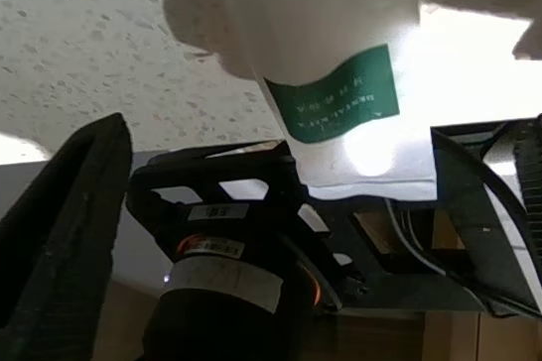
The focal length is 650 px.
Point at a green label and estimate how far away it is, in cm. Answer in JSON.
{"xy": [347, 99], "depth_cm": 14.6}
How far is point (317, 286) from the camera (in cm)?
37.6
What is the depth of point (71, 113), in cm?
20.3
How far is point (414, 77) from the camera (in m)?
0.149
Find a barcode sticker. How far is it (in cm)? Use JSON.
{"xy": [233, 210], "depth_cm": 35.5}
